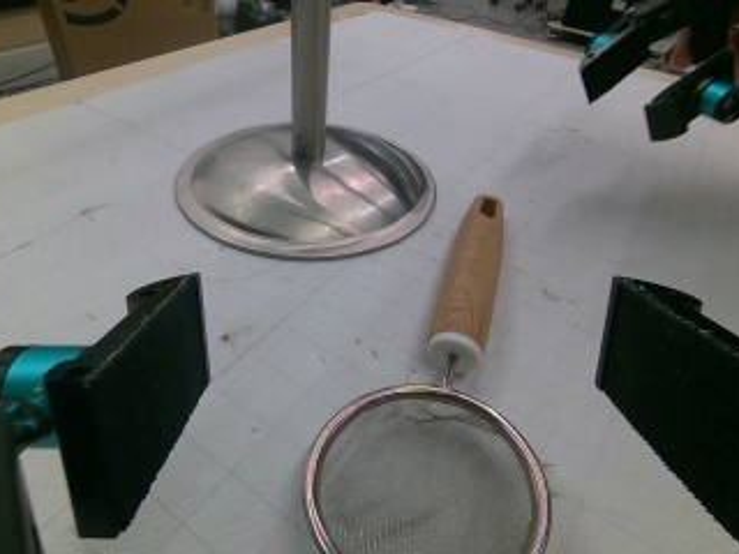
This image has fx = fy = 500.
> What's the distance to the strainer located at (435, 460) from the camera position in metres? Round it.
0.16 m.
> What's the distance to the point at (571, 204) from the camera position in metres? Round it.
0.30 m.
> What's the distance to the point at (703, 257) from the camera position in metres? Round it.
0.27 m.
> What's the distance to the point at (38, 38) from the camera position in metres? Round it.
2.19 m.
